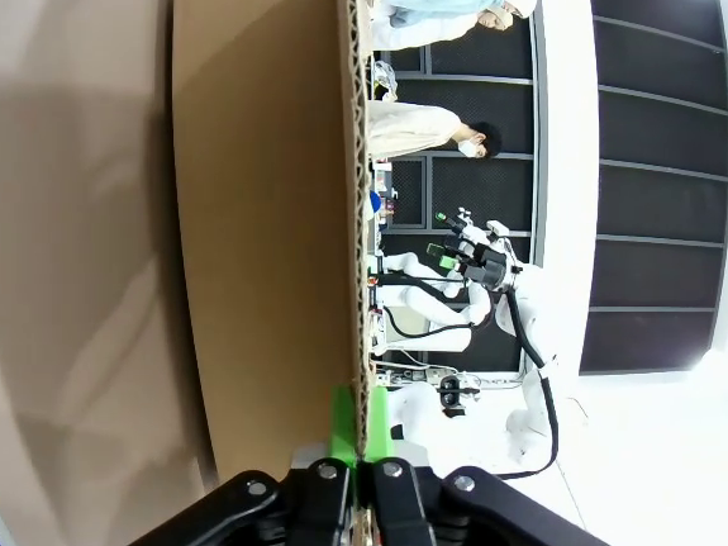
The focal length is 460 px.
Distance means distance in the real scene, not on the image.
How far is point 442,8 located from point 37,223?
224.8 cm

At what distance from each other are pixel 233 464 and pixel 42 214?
18.0 cm

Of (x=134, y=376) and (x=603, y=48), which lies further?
(x=603, y=48)

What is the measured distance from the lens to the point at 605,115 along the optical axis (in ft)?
14.93

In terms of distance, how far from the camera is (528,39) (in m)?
4.55

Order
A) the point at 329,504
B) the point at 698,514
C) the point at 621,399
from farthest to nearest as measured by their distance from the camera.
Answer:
the point at 621,399 → the point at 698,514 → the point at 329,504

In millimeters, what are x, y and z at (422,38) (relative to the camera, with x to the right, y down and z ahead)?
(336, -1374, 2429)

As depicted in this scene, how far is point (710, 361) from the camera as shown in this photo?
9.560 feet

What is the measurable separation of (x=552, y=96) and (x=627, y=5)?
173.0cm

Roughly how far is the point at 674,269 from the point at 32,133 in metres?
6.34

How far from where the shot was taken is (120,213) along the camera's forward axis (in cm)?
20.4

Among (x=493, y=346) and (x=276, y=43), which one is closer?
(x=276, y=43)

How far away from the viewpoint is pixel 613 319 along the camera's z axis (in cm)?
517.7

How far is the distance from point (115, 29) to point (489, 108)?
520.7 cm

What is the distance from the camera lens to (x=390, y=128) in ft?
7.77

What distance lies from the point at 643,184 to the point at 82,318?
5819 millimetres

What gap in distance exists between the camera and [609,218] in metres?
4.85

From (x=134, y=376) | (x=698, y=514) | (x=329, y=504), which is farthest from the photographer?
(x=698, y=514)

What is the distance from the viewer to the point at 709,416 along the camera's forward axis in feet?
13.86

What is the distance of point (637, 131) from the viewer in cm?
456.3

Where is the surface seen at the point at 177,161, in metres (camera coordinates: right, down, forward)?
(-0.092, -0.056, 0.211)

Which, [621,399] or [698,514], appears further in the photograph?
[621,399]

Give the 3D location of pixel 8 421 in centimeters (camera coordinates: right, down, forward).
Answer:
(-12.4, 4.9, 11.9)
